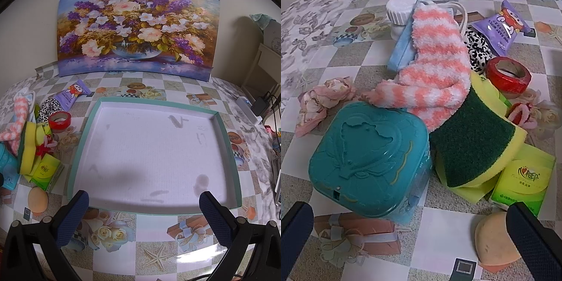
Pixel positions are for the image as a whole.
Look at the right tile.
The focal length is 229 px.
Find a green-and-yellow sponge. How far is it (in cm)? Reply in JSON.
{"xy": [471, 143], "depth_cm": 17.9}
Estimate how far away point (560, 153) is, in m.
0.204
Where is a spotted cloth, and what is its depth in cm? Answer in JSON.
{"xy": [478, 52], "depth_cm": 26.0}
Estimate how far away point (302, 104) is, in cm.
28.7
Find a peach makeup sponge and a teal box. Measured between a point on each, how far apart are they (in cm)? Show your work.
Peach makeup sponge: at (495, 243), depth ~ 17.3 cm
Teal box: at (368, 158), depth ~ 15.1 cm
Difference in the image plane ~ 12.8 cm
Depth difference = 17.3 - 15.1 = 2.2 cm
Distance = sqrt(difference in the image plane**2 + depth difference**2) = sqrt(12.8**2 + 2.2**2) = 13.0 cm
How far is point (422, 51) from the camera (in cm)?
20.6
